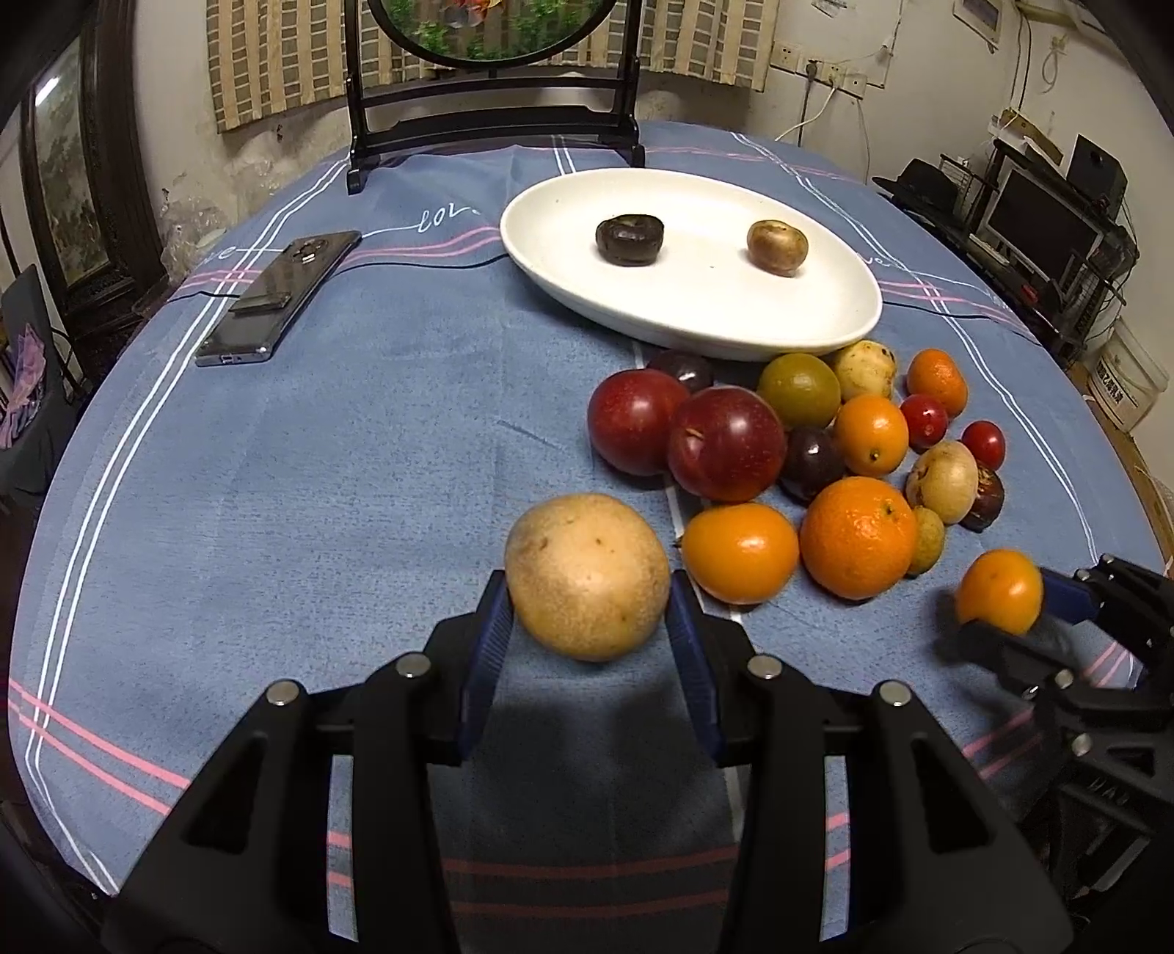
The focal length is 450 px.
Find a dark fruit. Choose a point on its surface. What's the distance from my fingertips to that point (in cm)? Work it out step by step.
Where the fingertips would meet: pixel (585, 583), depth ≈ 13.1 cm
Dark fruit: pixel (633, 405), depth ≈ 15.4 cm
Forward = object depth − fingertip depth = 15.4 − 13.1 = 2.3 cm
Right of the fingertips ≈ 1.6 cm
Down from the fingertips ≈ -5.5 cm
Distance = √(forward² + right² + down²) = √(2.3² + 1.6² + (-5.5)²) = 6.2 cm
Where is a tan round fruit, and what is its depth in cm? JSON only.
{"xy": [585, 561], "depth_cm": 10.2}
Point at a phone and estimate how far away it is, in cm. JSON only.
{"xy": [258, 319], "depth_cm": 22.7}
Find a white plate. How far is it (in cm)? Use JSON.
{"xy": [703, 299], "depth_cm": 25.2}
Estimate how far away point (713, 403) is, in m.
0.13
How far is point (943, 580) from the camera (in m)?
0.15
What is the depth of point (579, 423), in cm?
19.1
